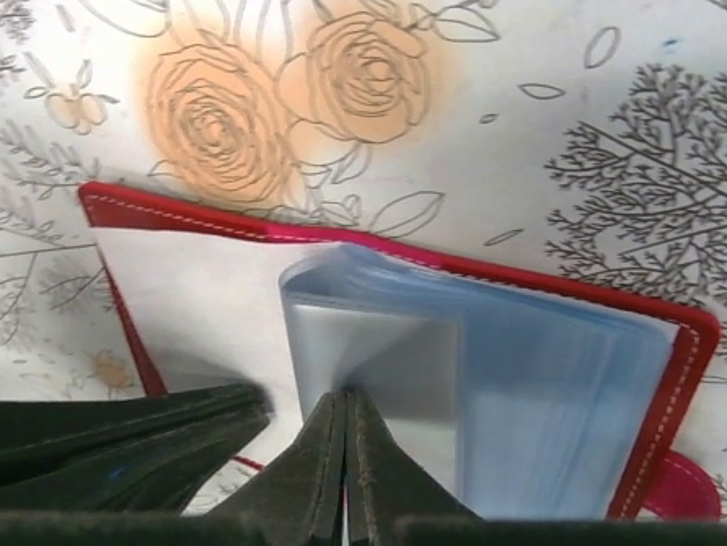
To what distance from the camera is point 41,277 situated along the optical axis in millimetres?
214

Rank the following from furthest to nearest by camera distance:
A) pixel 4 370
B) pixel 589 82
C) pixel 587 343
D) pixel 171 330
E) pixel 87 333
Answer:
pixel 4 370, pixel 87 333, pixel 171 330, pixel 587 343, pixel 589 82

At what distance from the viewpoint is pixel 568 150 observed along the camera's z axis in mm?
123

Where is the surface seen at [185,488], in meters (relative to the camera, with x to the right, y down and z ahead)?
(-0.054, 0.065, 0.186)

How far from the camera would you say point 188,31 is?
0.465 feet

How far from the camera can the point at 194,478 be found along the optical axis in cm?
18.7

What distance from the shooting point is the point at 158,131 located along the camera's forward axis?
16.0 centimetres

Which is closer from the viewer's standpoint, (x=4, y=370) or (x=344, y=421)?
(x=344, y=421)

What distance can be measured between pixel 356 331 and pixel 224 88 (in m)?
0.062

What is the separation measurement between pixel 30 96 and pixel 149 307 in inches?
2.50

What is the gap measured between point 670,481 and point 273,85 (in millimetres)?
132

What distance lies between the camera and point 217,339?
18.2 cm

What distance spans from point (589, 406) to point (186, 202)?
4.31 inches

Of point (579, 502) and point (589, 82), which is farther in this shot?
point (579, 502)

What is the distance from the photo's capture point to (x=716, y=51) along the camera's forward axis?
4.17 inches

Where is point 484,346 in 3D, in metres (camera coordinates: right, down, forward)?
(0.028, 0.017, 0.147)

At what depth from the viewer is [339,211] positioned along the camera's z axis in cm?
15.1

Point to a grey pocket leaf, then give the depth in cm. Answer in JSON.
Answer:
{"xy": [375, 364], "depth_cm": 15.1}
